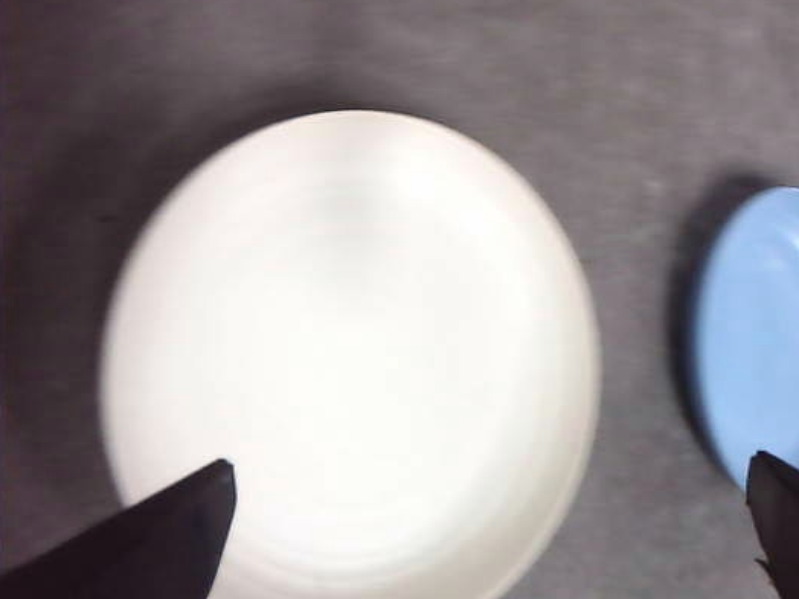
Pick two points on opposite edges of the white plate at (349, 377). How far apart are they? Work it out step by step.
True size ≈ 21.0 cm
Edges: (190, 173), (517, 582)
Size in the image = sqrt((517 - 190)^2 + (582 - 173)^2) = 524 px
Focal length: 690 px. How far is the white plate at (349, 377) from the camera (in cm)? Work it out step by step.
Depth = focal length * true size / size in the image = 690 * 21.0 / 524 = 27.7 cm
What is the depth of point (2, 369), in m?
0.215
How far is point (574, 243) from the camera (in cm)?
35.5
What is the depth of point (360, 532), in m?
0.282
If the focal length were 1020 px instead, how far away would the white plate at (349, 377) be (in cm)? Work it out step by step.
Depth = focal length * true size / size in the image = 1020 * 21.0 / 524 = 40.9 cm
